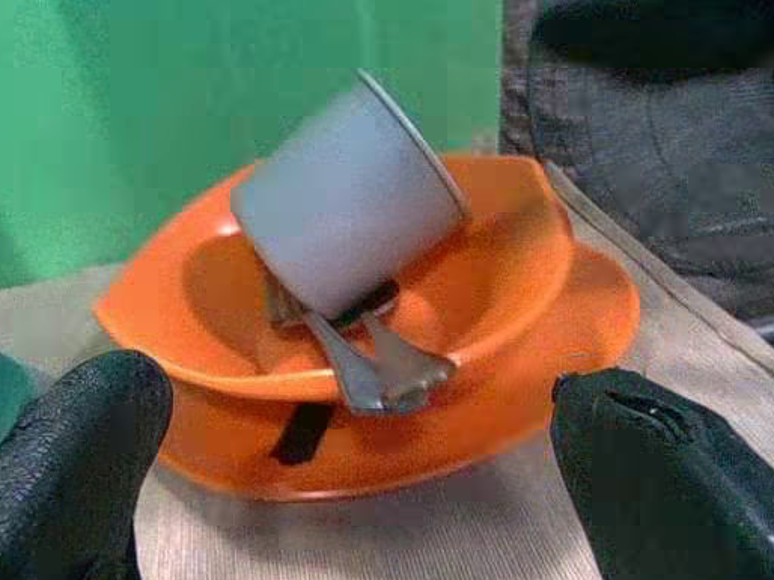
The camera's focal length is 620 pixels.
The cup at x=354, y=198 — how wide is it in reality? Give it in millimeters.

Around 77 millimetres.

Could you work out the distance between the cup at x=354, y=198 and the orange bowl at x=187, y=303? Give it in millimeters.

Around 85 millimetres.

